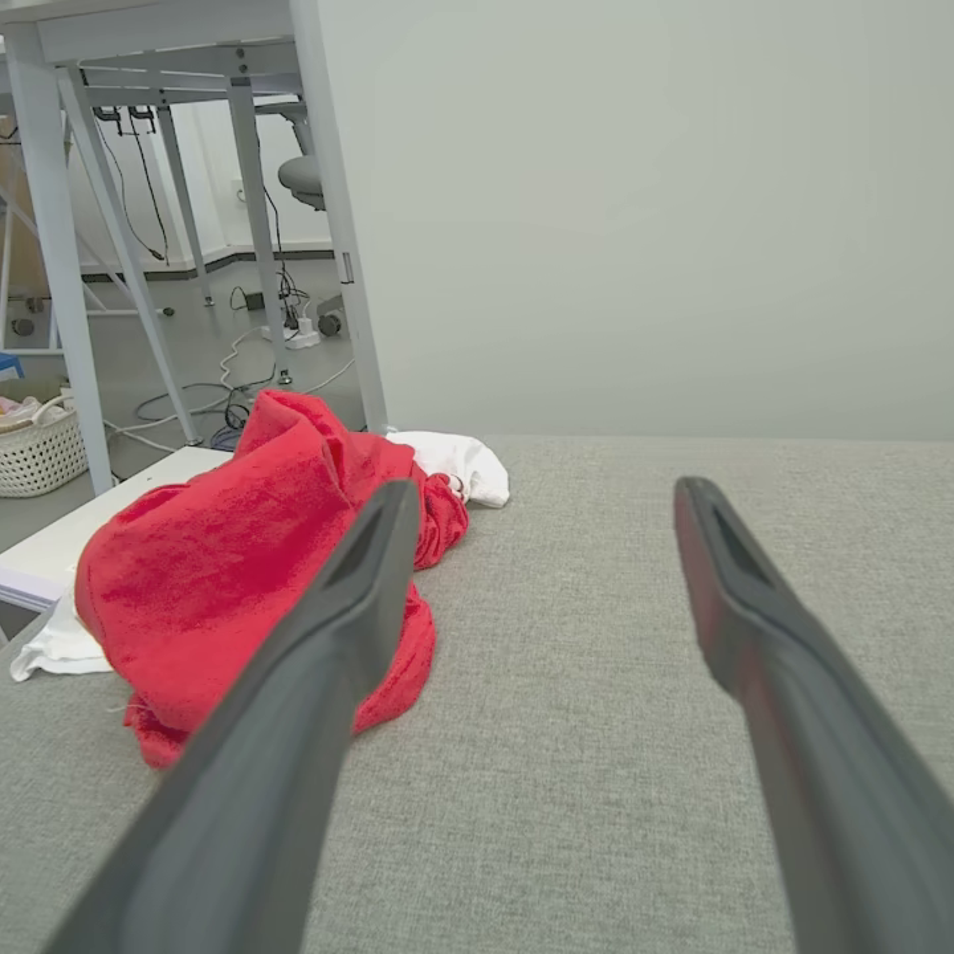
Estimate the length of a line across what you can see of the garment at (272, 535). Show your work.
Real span ≈ 17.2 cm
Edge pixels: (109, 660), (394, 443)
Span in the image = √((394 − 109)² + (660 − 443)²) = 358 px
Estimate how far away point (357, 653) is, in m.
0.08
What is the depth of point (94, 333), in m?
2.33
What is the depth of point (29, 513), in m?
1.18
